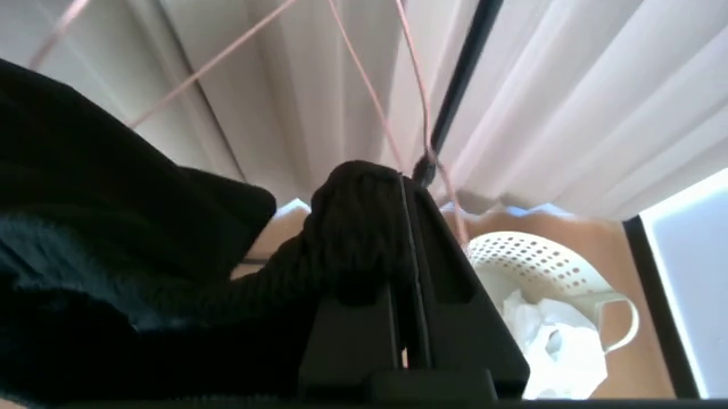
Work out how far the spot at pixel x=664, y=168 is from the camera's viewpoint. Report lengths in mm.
Close to 1119 mm.
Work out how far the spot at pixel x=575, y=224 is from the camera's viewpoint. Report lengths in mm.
Close to 1473 mm.
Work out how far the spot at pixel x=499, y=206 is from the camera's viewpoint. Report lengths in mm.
Close to 1445 mm.
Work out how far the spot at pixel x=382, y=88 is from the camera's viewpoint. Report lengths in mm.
Close to 813 mm.
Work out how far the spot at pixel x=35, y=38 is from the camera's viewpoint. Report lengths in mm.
Close to 701 mm.
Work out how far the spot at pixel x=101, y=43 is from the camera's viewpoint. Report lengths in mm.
Close to 701 mm.
